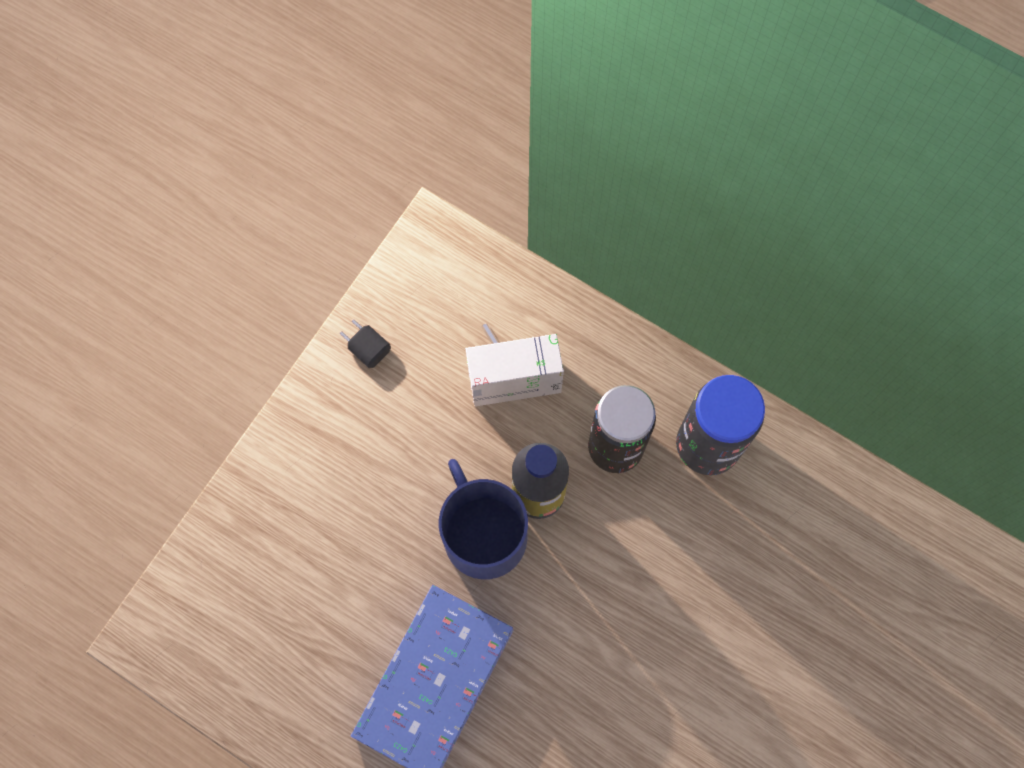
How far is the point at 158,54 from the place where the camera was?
2510 millimetres

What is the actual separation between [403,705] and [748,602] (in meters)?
0.37

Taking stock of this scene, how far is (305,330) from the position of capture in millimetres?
2341

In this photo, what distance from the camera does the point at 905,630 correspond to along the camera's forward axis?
1292 mm

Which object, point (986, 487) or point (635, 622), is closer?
point (635, 622)

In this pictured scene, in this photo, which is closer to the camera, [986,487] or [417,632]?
[417,632]

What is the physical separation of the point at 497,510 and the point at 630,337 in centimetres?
24.5

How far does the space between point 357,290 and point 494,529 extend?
314 mm

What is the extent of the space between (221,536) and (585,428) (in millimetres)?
407

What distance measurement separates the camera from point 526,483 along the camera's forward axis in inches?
47.73

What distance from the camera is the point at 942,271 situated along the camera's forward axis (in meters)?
1.45

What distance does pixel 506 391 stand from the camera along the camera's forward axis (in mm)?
1326

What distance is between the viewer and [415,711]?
48.58 inches

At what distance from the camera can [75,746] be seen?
2.13 meters

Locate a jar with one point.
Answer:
(720, 424)

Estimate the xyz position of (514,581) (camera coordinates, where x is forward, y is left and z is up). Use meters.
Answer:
(1.309, -0.003, -0.208)

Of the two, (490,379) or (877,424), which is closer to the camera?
(490,379)

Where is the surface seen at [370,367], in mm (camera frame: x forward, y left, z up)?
(1366, 156, 18)
